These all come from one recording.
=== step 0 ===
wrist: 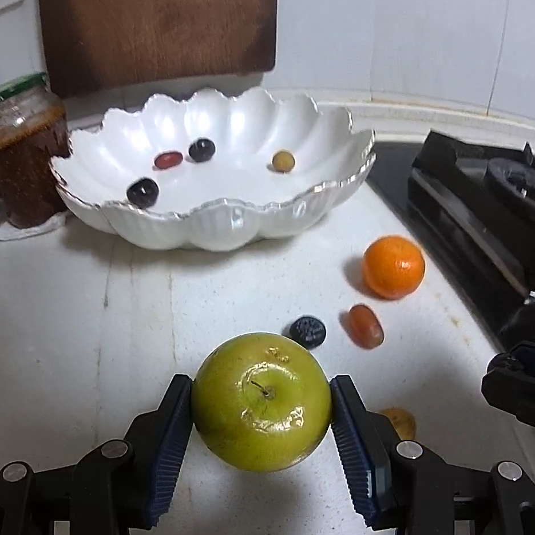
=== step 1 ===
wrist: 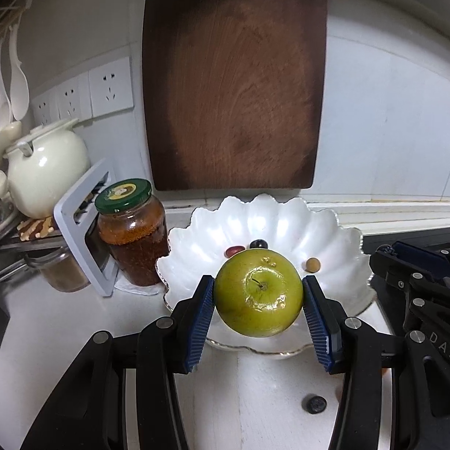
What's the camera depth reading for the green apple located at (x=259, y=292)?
99 millimetres
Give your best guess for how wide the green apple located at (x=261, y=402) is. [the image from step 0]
44 millimetres
